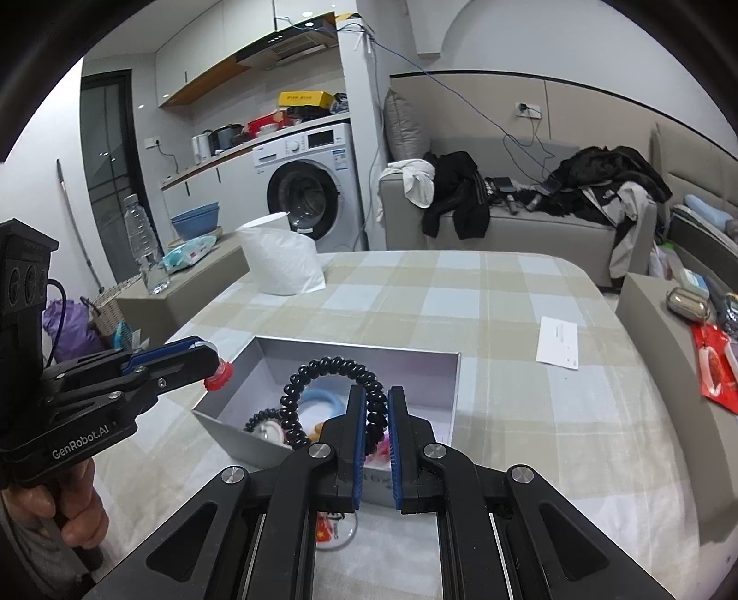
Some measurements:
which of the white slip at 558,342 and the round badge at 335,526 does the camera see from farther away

The white slip.

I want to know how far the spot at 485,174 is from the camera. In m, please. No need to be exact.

1.39 m.

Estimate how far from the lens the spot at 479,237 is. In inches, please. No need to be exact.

43 in.

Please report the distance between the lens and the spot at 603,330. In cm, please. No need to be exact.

27 cm.

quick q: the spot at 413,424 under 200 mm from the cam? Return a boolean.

True

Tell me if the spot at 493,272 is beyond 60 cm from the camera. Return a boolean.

False

